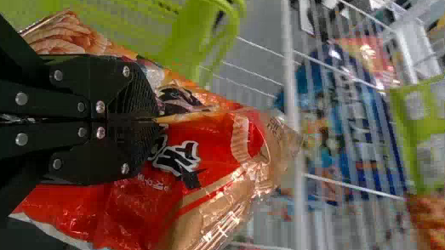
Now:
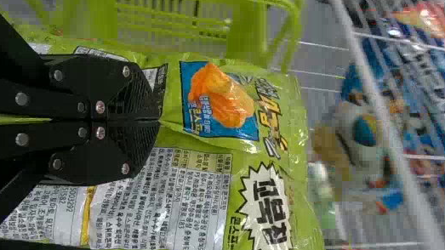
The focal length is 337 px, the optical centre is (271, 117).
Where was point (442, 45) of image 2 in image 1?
[370, 80]
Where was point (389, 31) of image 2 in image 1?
[331, 53]
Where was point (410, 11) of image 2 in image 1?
[353, 42]
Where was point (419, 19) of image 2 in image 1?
[358, 51]
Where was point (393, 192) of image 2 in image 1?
hidden
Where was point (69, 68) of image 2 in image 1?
on the gripper
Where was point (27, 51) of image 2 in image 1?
on the gripper
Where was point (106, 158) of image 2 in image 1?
on the gripper
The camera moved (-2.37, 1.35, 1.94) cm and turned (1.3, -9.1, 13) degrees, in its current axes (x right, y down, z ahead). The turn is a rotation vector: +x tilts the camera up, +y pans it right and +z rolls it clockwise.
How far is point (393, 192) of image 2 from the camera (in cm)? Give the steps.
In image 1: hidden, so can't triangulate
Depth ≈ 49.2 cm
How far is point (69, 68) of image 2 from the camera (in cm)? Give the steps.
In image 1: it moves with the camera, so can't triangulate
Depth ≈ 11.3 cm
